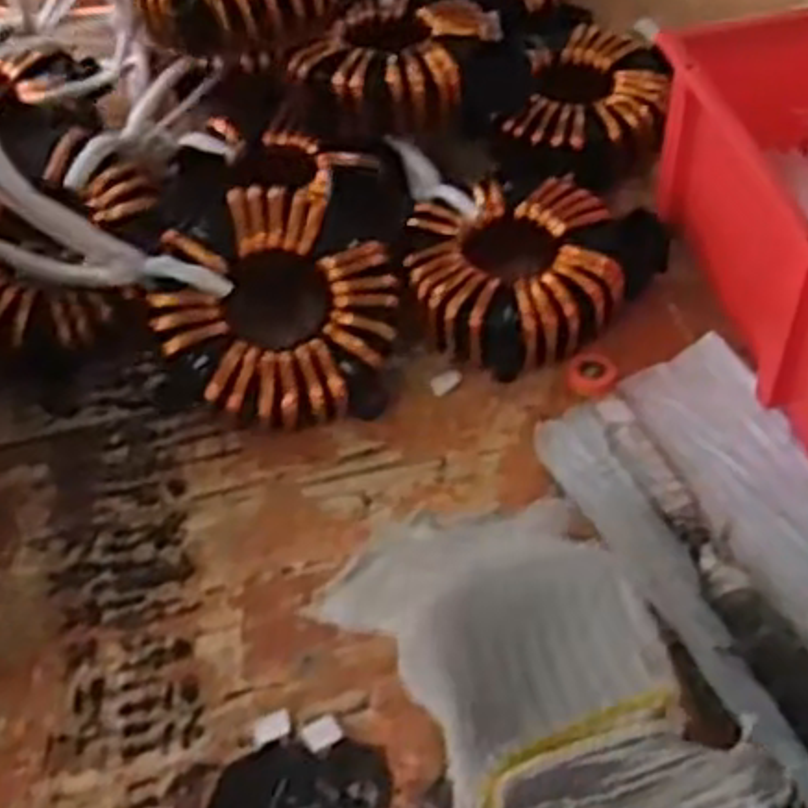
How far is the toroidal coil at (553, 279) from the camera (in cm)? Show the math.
Edges: (404, 264), (667, 264)
Physical span: about 14.0 cm
Span in pixels = 667 - 404 = 263 px
Focal length: about 1180 px
Depth = focal length * physical span / span in pixels = 1180 * 14.0 / 263 = 62.8 cm
